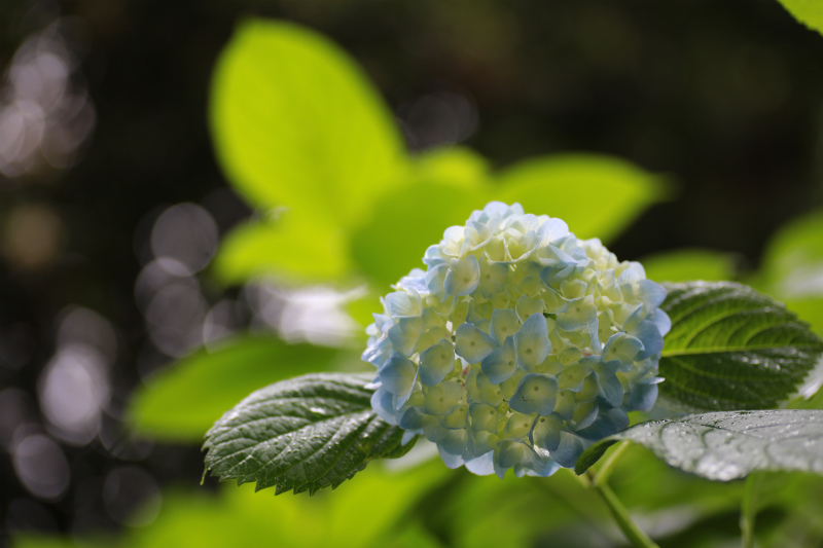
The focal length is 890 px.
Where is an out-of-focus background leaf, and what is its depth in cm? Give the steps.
Pixel: (220, 384)
Edge pixels: (130, 418), (342, 351)
Span in the image = sqrt((342 - 130)^2 + (418 - 351)^2) = 222 px
Physical span: about 11.5 cm
Depth = focal length * physical span / span in the image = 890 * 11.5 / 222 = 46.1 cm
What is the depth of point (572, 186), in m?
0.452
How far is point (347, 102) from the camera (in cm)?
49.0
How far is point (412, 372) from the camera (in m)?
0.277
